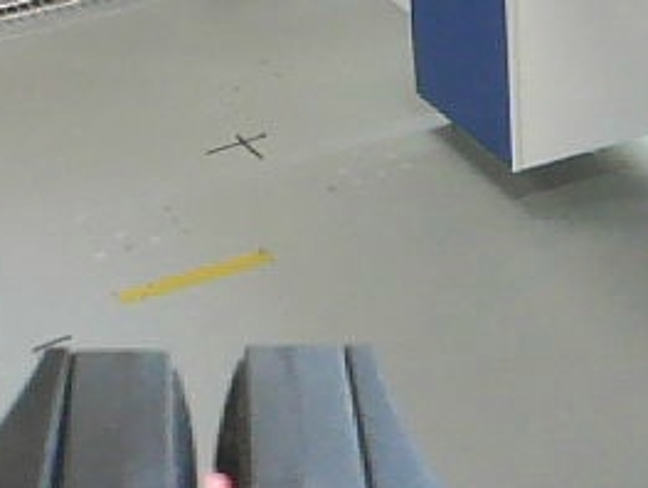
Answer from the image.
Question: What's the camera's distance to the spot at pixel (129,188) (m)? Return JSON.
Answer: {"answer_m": 2.403}

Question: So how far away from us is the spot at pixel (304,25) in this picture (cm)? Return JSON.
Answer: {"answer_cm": 308.2}

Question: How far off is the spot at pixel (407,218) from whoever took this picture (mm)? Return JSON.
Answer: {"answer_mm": 2222}

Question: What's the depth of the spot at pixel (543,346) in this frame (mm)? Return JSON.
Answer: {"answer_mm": 1878}

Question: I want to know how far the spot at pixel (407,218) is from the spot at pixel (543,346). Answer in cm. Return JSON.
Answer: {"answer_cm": 43.2}

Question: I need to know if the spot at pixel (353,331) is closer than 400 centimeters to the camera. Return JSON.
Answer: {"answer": true}

